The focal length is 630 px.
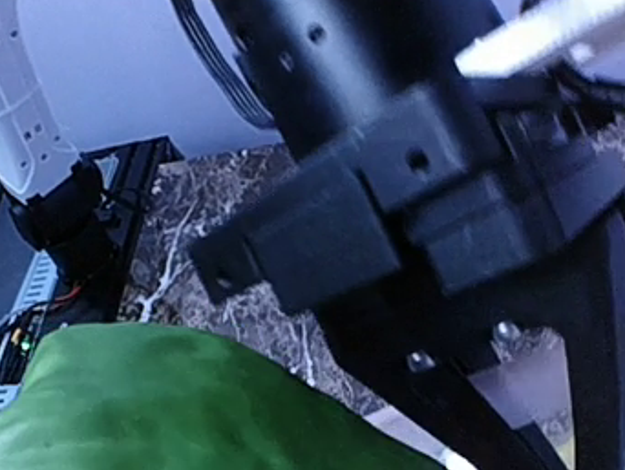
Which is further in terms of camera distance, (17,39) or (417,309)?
(17,39)

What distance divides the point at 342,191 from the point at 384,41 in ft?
0.116

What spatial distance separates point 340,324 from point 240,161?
1.940ft

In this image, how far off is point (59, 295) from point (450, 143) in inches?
23.22

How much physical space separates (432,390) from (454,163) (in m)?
0.064

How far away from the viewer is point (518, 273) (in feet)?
0.350

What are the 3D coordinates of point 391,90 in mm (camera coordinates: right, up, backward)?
(14, 26, -110)

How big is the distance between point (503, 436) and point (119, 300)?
508mm

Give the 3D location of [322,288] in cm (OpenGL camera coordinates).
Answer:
(0.2, -0.8, -9.9)

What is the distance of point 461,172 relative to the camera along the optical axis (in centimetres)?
8.2

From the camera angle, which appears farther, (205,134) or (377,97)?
(205,134)

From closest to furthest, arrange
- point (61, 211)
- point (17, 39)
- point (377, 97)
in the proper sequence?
1. point (377, 97)
2. point (17, 39)
3. point (61, 211)

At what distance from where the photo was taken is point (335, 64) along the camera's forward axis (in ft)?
0.373

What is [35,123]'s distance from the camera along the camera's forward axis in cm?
44.6

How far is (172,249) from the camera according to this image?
24.42 inches

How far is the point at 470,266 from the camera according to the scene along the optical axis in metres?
0.089

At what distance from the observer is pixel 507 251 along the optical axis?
85 mm

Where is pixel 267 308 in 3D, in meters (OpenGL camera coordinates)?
(-0.039, -0.063, -0.538)

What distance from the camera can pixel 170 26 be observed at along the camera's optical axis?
2.208ft

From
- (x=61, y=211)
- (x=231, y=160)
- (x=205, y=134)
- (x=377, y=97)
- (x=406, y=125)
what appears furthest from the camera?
(x=205, y=134)

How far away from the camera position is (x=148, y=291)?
0.584m

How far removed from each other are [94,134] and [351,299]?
2.389 feet

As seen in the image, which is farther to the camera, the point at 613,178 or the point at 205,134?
the point at 205,134
